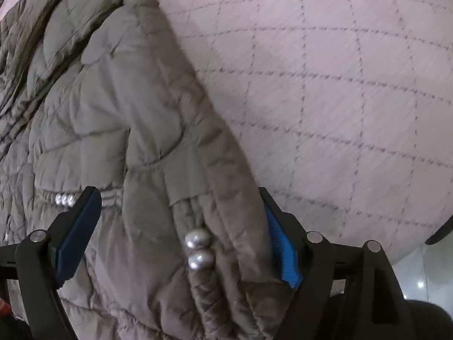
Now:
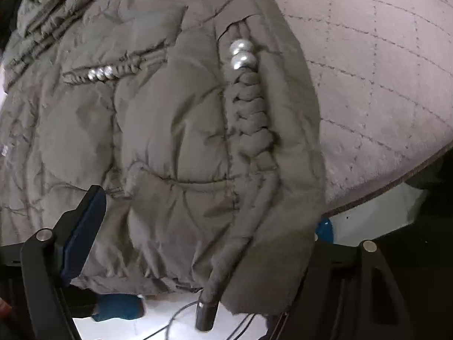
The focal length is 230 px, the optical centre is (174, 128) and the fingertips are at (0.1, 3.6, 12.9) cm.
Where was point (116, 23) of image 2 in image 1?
[68, 135]
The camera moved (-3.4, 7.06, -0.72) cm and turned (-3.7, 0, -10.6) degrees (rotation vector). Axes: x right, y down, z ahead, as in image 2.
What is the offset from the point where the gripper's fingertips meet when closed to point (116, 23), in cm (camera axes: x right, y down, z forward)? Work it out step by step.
In image 1: (68, 135)
Lens distortion: too large to triangulate
Estimated depth ≈ 16.9 cm
Right of the camera ≈ -4.8 cm
Down from the camera ≈ -8.6 cm
Offset = (right, down, depth) − fingertips = (-4.8, -8.6, 16.9) − (0.1, 3.6, 12.9) = (-4.9, -12.2, 4.0) cm
Would the fingertips close on that exact spot? no
